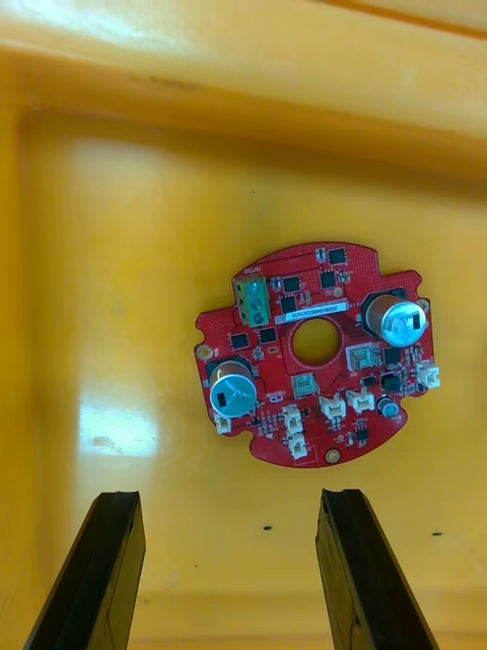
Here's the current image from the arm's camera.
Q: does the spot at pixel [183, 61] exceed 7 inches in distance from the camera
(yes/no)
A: No.
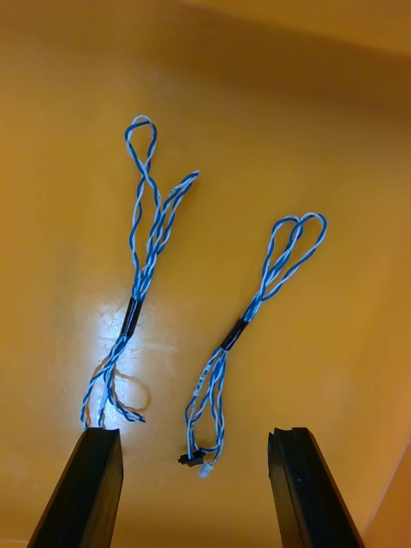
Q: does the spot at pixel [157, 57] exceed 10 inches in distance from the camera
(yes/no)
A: No.
